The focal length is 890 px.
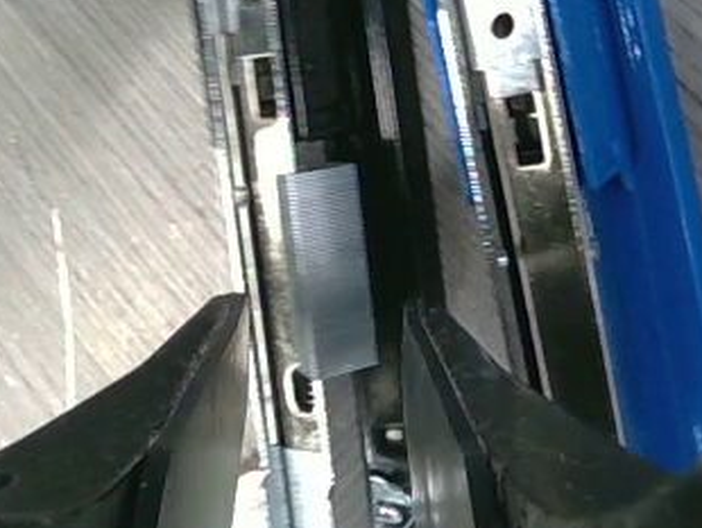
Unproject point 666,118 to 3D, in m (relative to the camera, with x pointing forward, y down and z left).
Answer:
(0.134, -0.022, -0.048)

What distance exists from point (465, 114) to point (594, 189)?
0.022 m

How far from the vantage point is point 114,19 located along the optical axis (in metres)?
0.200

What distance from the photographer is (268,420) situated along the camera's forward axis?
0.162m

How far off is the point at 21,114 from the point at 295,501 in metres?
0.126

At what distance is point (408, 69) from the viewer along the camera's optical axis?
0.155 meters

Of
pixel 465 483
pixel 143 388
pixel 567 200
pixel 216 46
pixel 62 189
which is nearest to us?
pixel 465 483

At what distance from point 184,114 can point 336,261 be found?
0.068 m

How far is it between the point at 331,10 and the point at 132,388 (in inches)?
2.97

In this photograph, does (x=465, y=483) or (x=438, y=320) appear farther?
(x=438, y=320)

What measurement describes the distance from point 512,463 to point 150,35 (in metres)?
0.147

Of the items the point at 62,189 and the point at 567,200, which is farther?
the point at 62,189

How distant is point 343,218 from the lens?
0.148m

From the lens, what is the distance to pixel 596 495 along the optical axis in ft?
0.134

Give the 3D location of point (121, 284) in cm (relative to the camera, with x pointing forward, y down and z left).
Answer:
(22.3, 0.5, 5.8)

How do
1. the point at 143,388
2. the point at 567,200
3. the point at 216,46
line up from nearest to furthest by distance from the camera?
the point at 143,388, the point at 567,200, the point at 216,46

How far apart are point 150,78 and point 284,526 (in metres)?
0.102

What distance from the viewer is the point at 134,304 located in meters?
0.223

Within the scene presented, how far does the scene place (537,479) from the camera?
0.074 m

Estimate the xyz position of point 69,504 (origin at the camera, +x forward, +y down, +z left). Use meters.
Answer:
(0.062, 0.017, 0.020)

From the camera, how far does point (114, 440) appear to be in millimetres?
86

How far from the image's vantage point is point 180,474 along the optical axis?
8.5 cm

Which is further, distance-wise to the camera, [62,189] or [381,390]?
[62,189]
